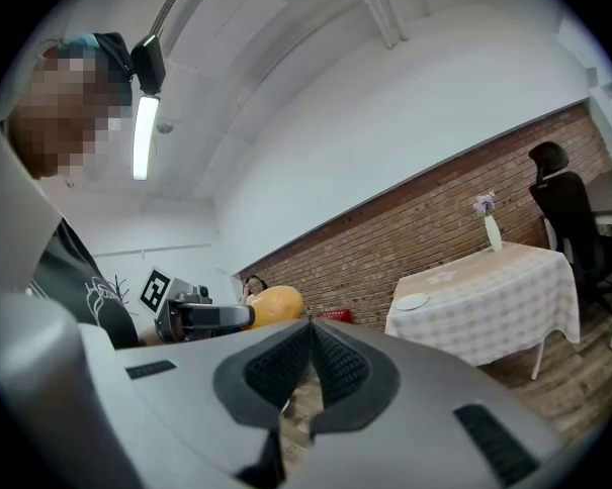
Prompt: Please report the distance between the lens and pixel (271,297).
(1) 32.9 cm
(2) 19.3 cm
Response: 2

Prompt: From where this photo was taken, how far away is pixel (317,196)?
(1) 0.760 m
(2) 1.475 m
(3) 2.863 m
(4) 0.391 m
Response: 2

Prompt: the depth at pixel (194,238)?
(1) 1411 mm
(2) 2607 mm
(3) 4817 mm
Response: 2

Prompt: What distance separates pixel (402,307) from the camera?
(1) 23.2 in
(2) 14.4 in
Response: 1

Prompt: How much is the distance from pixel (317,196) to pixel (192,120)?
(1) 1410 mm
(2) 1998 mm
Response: 2

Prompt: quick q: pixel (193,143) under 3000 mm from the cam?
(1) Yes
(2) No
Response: 1

